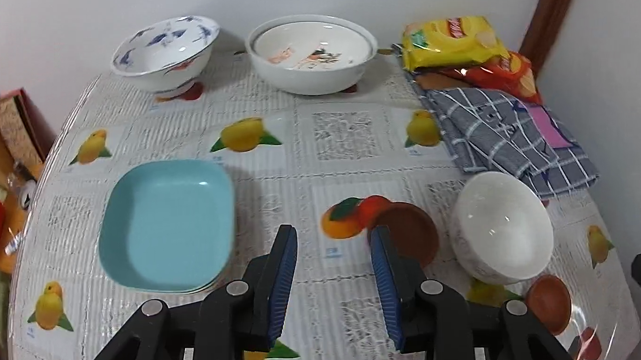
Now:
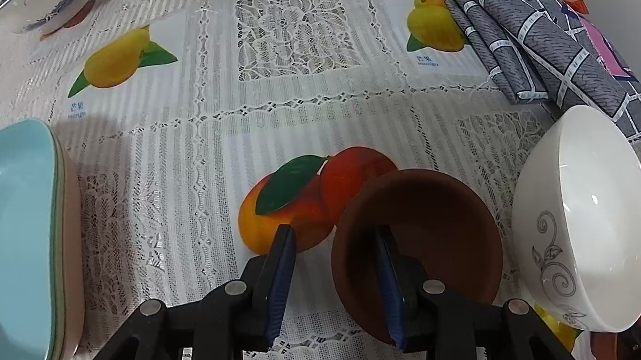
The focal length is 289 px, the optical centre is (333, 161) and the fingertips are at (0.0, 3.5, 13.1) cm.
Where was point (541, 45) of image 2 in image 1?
[477, 140]
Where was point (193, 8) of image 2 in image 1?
[287, 114]
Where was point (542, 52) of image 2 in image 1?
[478, 144]
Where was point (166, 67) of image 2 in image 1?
[276, 146]
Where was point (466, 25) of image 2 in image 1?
[441, 129]
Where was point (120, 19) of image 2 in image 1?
[233, 107]
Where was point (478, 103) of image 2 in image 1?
[442, 175]
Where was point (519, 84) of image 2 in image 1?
[465, 163]
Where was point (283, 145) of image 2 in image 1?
[342, 192]
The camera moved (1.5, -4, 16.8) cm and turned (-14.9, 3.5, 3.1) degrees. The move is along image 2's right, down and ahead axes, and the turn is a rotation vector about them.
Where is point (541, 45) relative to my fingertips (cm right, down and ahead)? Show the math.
In image 1: (477, 140)
Lens distortion: too large to triangulate
Estimated depth ≈ 14.2 cm
Right of the camera ≈ 13.7 cm
Down from the camera ≈ -7.7 cm
From the fingertips = (right, down, depth) - fingertips = (13.7, -7.7, 14.2) - (0.0, 3.5, 13.1) = (13.7, -11.2, 1.1) cm
Is that point where the fingertips would close? no
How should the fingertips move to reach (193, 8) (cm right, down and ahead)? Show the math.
In image 1: (287, 114)
Lens distortion: too large to triangulate
Estimated depth ≈ 17.6 cm
Right of the camera ≈ -10.5 cm
Down from the camera ≈ -11.5 cm
From the fingertips = (right, down, depth) - fingertips = (-10.5, -11.5, 17.6) - (0.0, 3.5, 13.1) = (-10.5, -15.0, 4.5) cm
Is that point where the fingertips would close? no
